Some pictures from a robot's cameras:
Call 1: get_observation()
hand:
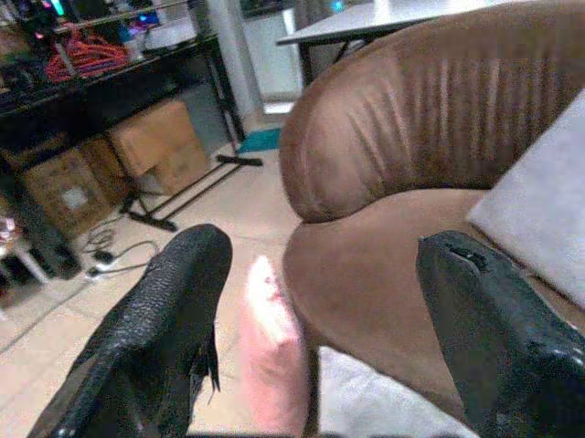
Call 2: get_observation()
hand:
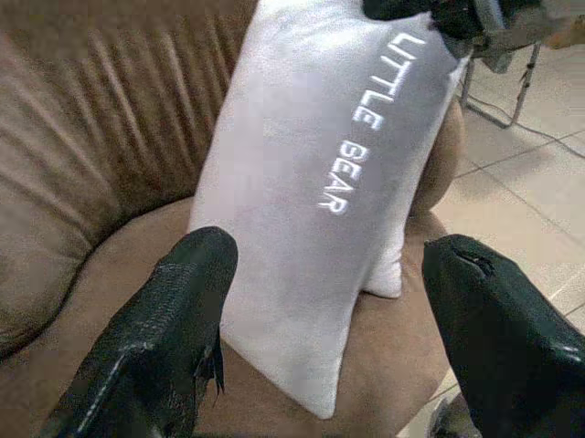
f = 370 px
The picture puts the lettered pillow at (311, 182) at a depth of 348mm.
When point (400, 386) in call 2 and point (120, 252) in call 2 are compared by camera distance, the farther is point (120, 252) in call 2.
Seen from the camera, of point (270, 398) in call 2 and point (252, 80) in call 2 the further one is point (270, 398) in call 2.
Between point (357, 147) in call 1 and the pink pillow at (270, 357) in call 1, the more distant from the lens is point (357, 147) in call 1.
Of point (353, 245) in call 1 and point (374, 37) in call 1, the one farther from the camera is point (374, 37) in call 1.
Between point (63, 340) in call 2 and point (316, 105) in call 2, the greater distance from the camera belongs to point (63, 340) in call 2.
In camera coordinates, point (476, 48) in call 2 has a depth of 311mm.
